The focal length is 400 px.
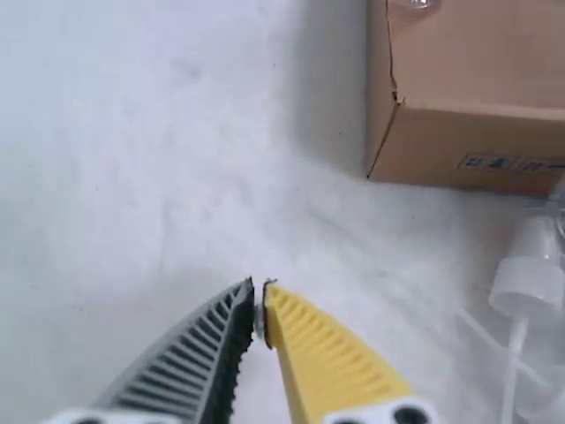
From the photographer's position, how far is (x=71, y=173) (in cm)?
17.1

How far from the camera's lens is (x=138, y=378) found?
0.08 metres

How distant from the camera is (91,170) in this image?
0.17 meters

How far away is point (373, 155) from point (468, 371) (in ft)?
0.28

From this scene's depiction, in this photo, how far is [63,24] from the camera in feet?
0.66

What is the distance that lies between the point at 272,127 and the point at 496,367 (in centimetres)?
12.8

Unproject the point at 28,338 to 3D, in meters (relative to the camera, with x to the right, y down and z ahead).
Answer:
(-0.095, 0.046, 0.148)

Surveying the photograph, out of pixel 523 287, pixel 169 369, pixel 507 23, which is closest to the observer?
pixel 169 369

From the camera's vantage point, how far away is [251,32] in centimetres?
19.6

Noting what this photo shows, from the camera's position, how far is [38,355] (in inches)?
5.76

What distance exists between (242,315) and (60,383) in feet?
0.27

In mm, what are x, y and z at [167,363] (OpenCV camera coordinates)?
(-26, 33, 89)

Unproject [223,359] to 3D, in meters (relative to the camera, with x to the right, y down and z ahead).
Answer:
(-0.014, 0.034, 0.094)

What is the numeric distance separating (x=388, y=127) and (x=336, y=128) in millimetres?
39

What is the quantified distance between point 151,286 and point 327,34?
0.14 m

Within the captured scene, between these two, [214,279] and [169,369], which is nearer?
[169,369]

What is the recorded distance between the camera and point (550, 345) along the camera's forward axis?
14.4 cm

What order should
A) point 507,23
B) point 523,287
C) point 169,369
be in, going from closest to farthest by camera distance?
point 169,369 → point 523,287 → point 507,23

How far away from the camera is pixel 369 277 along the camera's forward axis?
15.5 centimetres

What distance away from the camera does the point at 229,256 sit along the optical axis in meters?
0.16

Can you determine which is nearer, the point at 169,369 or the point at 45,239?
the point at 169,369

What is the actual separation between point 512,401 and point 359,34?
16.7cm
